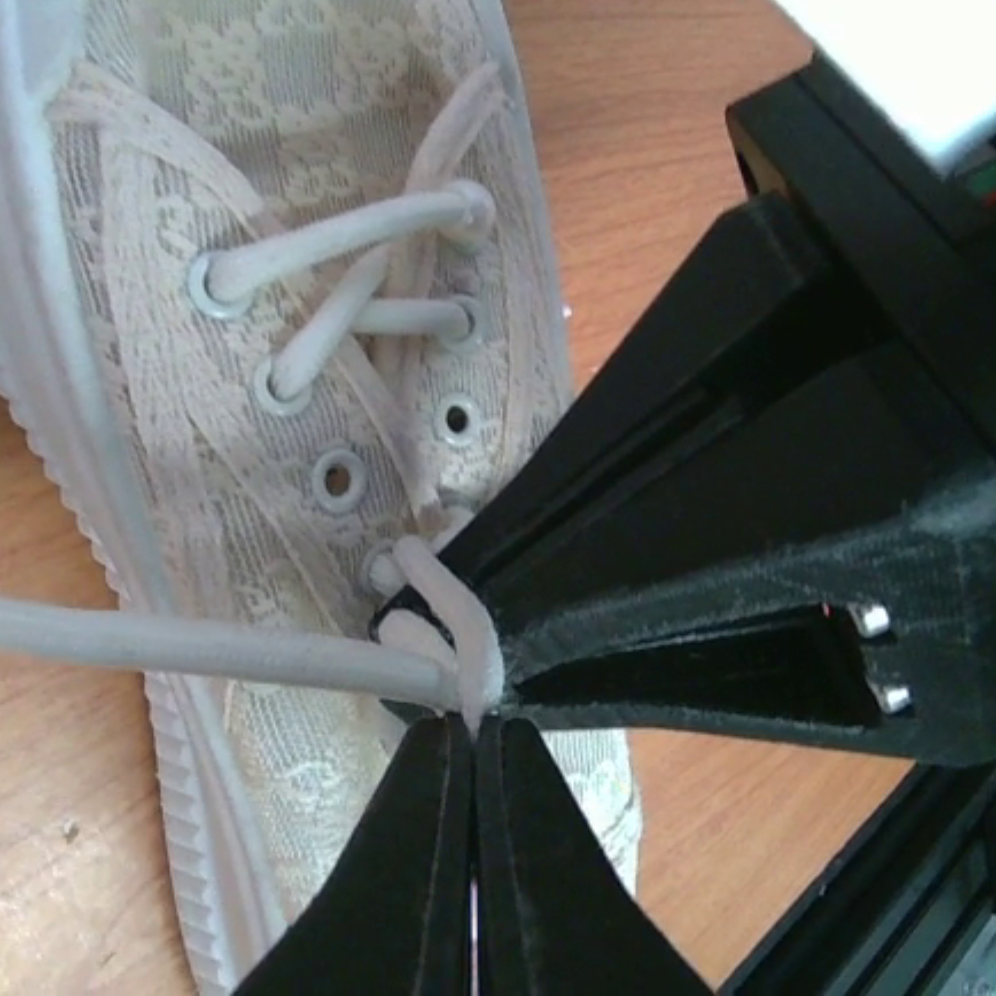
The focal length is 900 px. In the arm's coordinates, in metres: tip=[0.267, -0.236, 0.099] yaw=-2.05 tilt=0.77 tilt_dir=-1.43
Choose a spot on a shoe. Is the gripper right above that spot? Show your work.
Shoe: pixel (118, 203)
Where the gripper would land: (331, 705)
Error right in the picture ~ -0.026 m
Error up in the picture ~ 0.064 m
Picture right, in the arm's axes = (cos(yaw), sin(yaw)) = (cos(-2.05), sin(-2.05)) = (-0.461, -0.887)
Picture up, in the arm's axes = (-sin(yaw), cos(yaw)) = (0.887, -0.461)
Move = error right * picture right + error up * picture up = -0.026 * (-0.461, -0.887) + 0.064 * (0.887, -0.461) = (0.069, -0.006) m
Goal = tip + move = (0.267, -0.236) + (0.069, -0.006) = (0.336, -0.242) m
Distance to move = sqrt(0.069**2 + (-0.006)**2) = 0.069 m
Lined up (within 0.02 m)? 0.069 >= 0.02, so no
